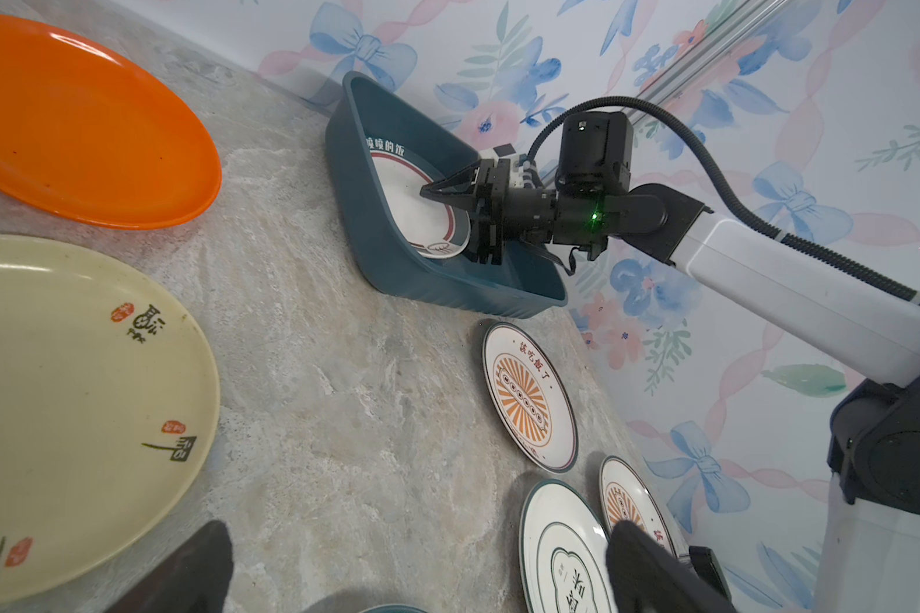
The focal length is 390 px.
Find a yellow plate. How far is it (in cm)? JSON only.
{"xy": [45, 378], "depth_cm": 18.9}
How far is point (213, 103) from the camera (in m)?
0.358
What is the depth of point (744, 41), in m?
0.655
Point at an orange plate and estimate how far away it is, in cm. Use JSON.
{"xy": [57, 121], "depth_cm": 25.0}
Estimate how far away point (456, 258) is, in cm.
53.0
